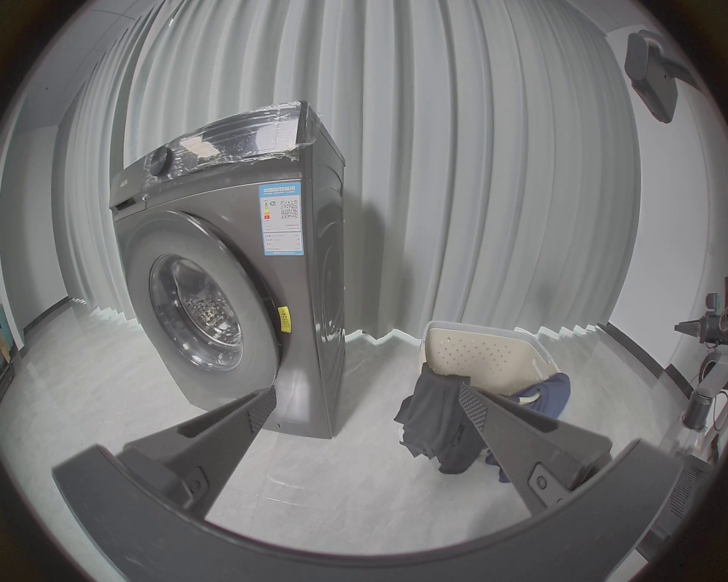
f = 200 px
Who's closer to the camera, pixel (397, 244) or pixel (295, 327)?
pixel (295, 327)

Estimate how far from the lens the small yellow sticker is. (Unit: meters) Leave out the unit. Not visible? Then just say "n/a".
0.350

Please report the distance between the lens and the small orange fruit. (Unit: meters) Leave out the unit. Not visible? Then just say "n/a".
n/a

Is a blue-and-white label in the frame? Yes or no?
Yes

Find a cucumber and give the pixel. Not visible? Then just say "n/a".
n/a

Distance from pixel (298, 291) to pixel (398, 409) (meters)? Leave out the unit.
0.616

